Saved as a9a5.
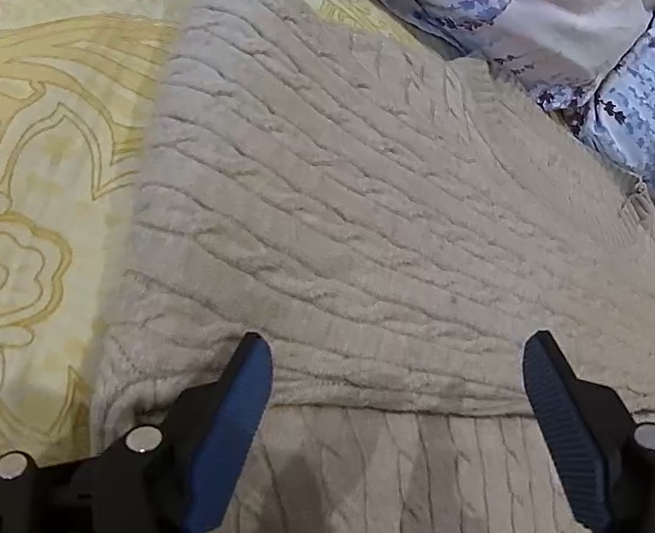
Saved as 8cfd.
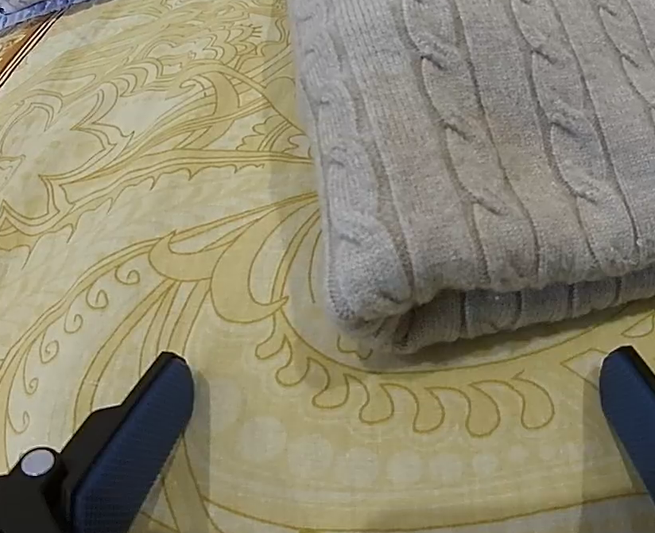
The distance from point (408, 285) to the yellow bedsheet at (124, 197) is 11.5 cm.
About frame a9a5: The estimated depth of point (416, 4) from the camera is 24.3 cm.
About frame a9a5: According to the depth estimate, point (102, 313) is 11.8 cm from the camera.
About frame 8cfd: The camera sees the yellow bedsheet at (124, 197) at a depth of 16.0 cm.
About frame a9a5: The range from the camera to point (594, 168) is 31.0 cm.
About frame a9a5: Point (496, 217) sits 21.9 cm from the camera.
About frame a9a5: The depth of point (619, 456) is 6.9 cm.
